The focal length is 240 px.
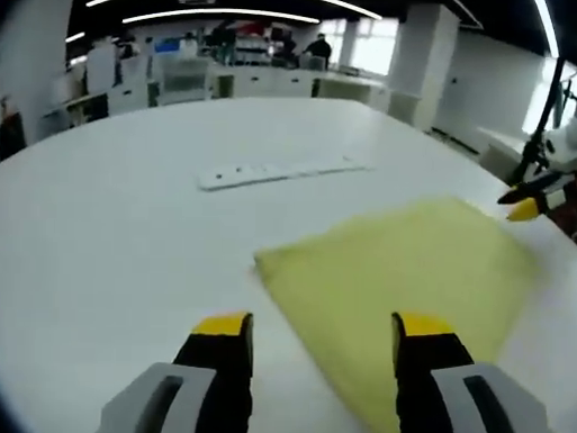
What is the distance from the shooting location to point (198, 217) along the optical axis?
0.872ft

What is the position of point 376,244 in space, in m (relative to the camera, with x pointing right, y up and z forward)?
(0.093, -0.030, 0.243)

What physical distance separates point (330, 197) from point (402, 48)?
179.40 inches

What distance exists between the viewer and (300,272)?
0.209 metres

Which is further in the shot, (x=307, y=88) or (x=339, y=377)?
(x=307, y=88)

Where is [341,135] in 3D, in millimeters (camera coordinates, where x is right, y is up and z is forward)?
(124, 196, 544)

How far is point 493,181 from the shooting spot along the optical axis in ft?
1.545

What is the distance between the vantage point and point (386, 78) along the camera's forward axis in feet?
12.212

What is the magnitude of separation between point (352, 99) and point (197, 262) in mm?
3021

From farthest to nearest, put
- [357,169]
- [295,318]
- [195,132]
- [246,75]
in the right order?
1. [246,75]
2. [195,132]
3. [357,169]
4. [295,318]

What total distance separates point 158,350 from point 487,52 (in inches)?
209.26

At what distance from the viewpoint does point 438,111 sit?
3856 millimetres

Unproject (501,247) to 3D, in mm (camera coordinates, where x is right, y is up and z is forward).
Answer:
(315, -49, 250)

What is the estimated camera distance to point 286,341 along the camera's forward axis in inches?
6.32

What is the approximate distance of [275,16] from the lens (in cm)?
455.4

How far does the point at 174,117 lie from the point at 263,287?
61.7cm

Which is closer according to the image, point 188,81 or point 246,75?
point 188,81

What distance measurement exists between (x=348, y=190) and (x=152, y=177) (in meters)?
0.306

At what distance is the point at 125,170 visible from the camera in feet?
1.136

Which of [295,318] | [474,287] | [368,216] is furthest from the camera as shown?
[368,216]

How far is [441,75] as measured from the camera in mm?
3039

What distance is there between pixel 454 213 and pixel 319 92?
3033mm

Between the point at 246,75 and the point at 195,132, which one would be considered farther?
the point at 246,75
